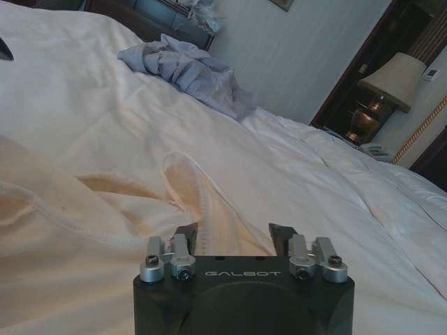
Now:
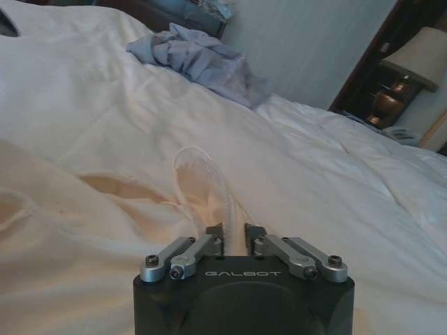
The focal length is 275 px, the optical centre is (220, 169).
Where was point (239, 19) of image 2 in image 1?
[226, 33]
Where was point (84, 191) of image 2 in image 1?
[84, 191]
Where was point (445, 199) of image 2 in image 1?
[414, 212]
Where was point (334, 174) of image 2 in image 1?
[314, 185]
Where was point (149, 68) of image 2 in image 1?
[140, 77]
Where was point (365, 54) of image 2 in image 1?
[345, 73]
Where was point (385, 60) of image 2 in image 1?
[362, 80]
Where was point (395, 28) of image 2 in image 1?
[372, 52]
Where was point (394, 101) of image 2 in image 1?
[370, 119]
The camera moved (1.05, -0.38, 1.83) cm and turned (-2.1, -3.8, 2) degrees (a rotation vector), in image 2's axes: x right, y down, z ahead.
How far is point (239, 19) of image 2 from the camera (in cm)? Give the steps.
Match in image 1: (226, 33)
Lens distortion: small
Corrected for the turn = (226, 33) rotated by (2.1, 3.8, -2) degrees = (240, 19)
Shift in x = 240 − 239 = 1 px, too small to triangulate
Depth by eye ≈ 296.6 cm
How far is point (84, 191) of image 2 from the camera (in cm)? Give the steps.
Match in image 1: (84, 191)
Lens distortion: small
Corrected for the turn = (84, 191) rotated by (2.1, 3.8, -2) degrees = (107, 185)
Shift in x = 107 − 84 = 23 px
Pixels from centre = 107 − 220 = -113 px
Depth = (focal length × move right − pixels from centre × move ahead) ÷ shift = (275 × 1.05 − (-113) × 1.83) ÷ 23 = (288.75 − (-206.79)) ÷ 23 = 495.54 ÷ 23 = 21.5 cm
